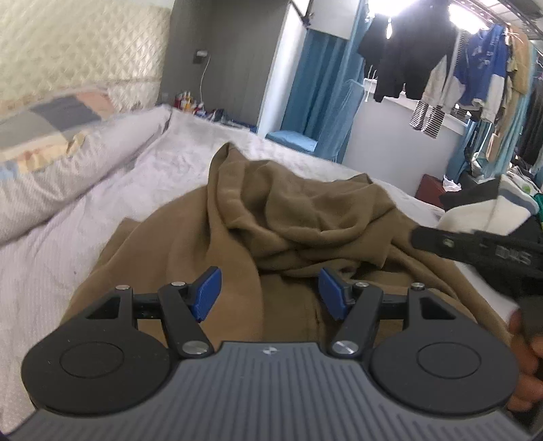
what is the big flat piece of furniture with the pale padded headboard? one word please bed
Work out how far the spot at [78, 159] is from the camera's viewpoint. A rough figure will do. 39 centimetres
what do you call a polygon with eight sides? a polygon with eight sides is called an octagon.
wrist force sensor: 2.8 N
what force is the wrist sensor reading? 2.8 N
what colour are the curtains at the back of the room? blue
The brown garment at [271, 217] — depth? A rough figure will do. 38 centimetres
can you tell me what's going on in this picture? a black gripper with blue pads is held over a brown piece of clothing spread out on a bed, with clothes hanging up in the background.
